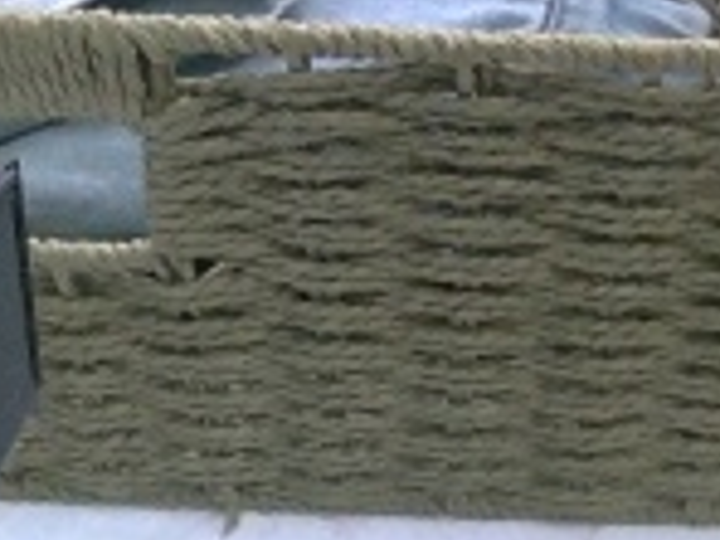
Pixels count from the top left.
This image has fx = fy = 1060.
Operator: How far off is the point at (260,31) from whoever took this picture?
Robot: 17.6cm
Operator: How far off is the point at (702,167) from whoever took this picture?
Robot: 19.3cm
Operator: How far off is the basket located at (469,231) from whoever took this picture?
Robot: 20.0cm
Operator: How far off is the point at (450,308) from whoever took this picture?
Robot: 21.0cm
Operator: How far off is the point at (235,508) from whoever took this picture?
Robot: 24.4cm
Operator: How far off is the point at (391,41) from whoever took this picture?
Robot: 17.6cm
